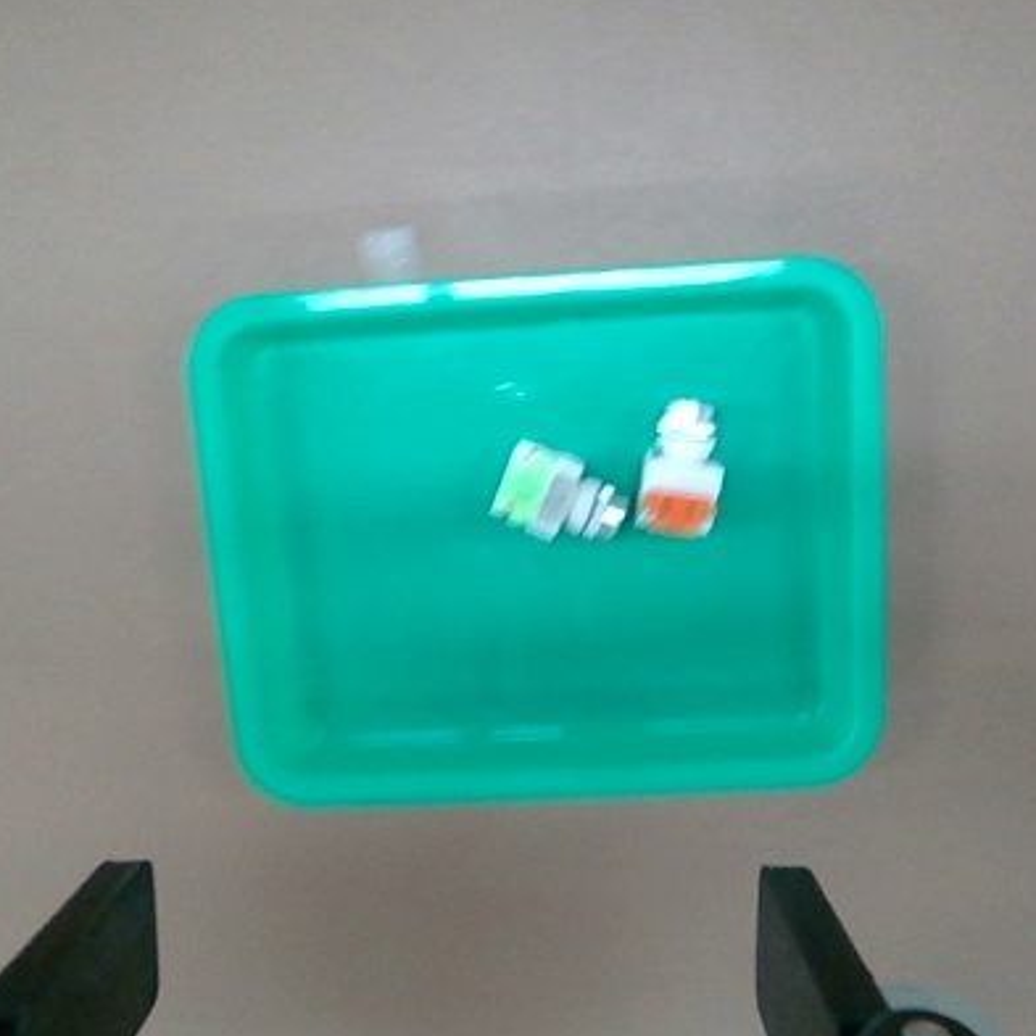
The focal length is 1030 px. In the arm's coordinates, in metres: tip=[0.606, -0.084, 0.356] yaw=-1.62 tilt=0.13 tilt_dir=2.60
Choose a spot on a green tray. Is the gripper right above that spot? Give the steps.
Green tray: pixel (420, 649)
Going straight down, the gripper lands at: (549, 482)
Offset right in the image ≈ -0.070 m
Offset up in the image ≈ -0.093 m
Image right, in the arm's axes = (cos(yaw), sin(yaw)) = (cos(-1.62), sin(-1.62)) = (-0.049, -0.999)
Image up, in the arm's axes = (-sin(yaw), cos(yaw)) = (0.999, -0.049)
Move = offset right * image right + offset up * image up = -0.070 * (-0.049, -0.999) + (-0.093) * (0.999, -0.049) = (-0.089, 0.074) m
Target = tip + move = (0.606, -0.084) + (-0.089, 0.074) = (0.517, -0.010) m
Distance to move = sqrt((-0.089)^2 + 0.074^2) = 0.116 m
Lined up (within 0.02 m)? 0.116 >= 0.02, so no
